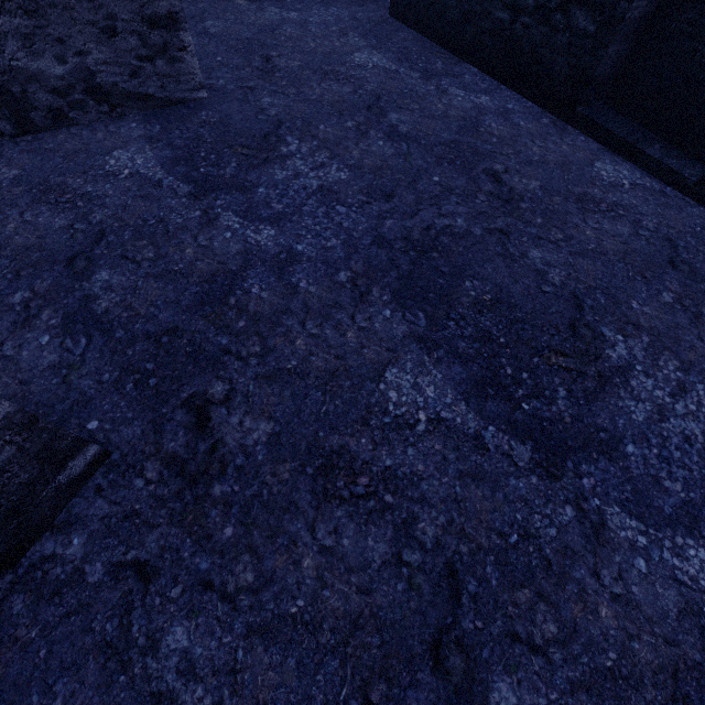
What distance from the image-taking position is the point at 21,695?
142 cm

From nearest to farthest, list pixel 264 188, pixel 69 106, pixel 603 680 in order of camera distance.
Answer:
pixel 603 680, pixel 264 188, pixel 69 106

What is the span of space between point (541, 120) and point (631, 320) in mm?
2775

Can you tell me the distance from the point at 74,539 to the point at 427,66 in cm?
589

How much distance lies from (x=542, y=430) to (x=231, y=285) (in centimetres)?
227

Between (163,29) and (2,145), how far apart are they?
1.84 meters

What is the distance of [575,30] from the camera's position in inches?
139

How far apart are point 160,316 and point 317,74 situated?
378 cm

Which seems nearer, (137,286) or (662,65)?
(137,286)

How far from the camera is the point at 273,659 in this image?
152 cm

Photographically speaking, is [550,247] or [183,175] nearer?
[550,247]

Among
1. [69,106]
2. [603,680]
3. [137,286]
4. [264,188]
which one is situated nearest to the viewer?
[603,680]

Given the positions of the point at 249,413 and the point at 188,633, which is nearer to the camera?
the point at 188,633

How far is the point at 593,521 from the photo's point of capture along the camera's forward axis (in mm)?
1864

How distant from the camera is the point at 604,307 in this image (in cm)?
262

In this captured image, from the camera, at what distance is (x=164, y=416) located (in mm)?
2037

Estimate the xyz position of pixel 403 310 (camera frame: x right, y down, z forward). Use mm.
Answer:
(366, -303, 2520)

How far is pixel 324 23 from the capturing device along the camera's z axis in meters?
5.11

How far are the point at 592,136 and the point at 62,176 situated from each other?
5.25 meters

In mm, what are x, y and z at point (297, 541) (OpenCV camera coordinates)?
(-271, 938, 1751)

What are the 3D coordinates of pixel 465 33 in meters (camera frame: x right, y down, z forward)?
(1.44, -4.07, 4.50)

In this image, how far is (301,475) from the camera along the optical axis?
6.27 feet

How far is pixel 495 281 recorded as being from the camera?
270 cm
